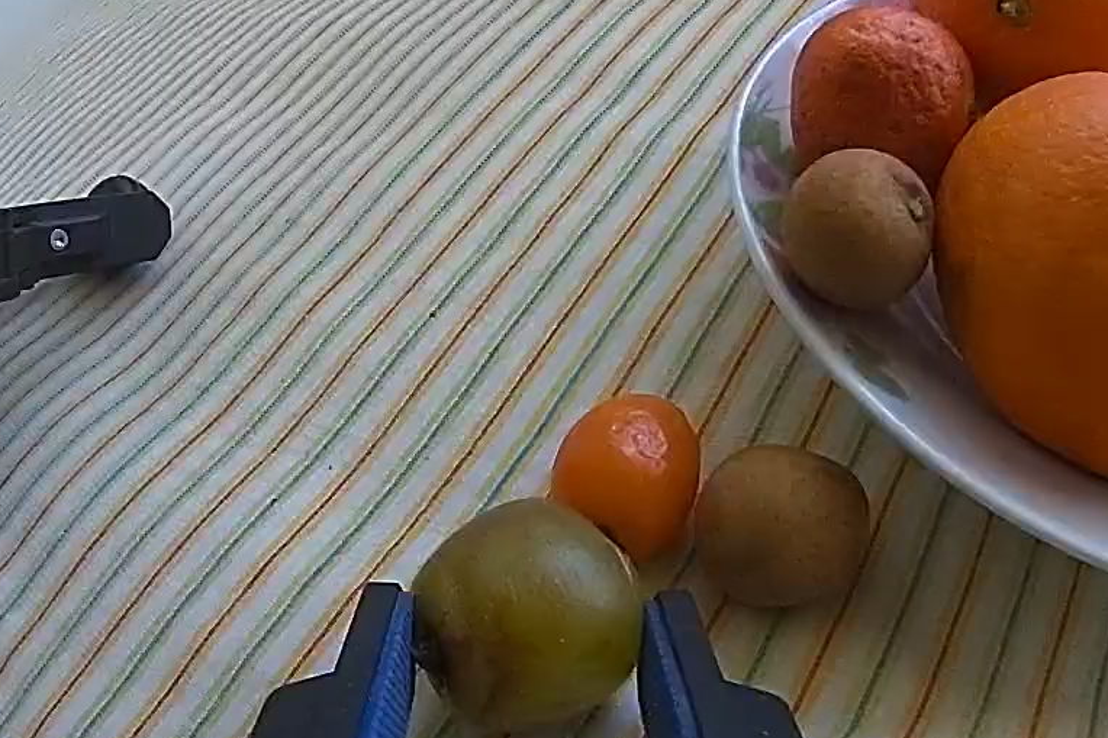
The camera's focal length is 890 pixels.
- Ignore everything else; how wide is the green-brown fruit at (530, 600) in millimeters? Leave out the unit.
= 32
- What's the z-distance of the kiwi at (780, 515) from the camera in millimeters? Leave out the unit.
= 124
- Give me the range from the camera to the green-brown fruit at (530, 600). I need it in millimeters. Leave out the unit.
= 115
